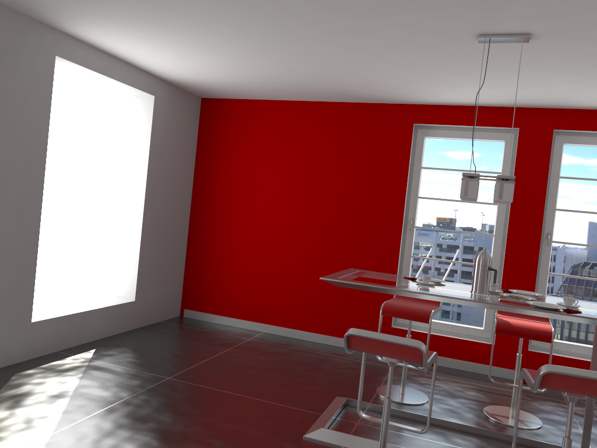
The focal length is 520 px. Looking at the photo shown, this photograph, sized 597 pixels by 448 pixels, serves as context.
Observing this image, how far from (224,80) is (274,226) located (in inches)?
65.2

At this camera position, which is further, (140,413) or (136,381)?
(136,381)

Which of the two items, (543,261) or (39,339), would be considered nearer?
(39,339)

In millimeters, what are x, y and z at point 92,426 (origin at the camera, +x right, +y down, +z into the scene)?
(-1218, 1197, 3055)

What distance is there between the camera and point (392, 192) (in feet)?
17.6

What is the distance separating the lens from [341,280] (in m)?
3.13

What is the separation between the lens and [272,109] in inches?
228

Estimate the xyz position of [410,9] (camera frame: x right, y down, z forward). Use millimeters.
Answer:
(637, -1222, 2950)

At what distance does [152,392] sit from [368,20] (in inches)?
114

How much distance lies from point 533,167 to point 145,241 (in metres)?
3.92

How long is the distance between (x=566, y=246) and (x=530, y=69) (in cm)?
195

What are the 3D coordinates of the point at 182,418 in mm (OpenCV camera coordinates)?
(-739, 1241, 3300)

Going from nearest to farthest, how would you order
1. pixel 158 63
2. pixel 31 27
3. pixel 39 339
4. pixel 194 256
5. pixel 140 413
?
pixel 140 413
pixel 31 27
pixel 39 339
pixel 158 63
pixel 194 256

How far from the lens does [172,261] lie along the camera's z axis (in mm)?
5886

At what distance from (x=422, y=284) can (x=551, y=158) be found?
8.31ft

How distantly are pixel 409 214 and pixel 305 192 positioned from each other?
3.74ft

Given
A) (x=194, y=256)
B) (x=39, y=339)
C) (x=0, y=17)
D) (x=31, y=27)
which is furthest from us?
(x=194, y=256)

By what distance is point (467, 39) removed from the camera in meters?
3.32

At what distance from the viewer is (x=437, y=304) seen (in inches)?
166

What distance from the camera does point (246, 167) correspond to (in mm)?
5904

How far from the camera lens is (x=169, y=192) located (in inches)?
224

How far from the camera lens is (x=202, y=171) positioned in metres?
6.09

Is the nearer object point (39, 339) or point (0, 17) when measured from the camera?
point (0, 17)
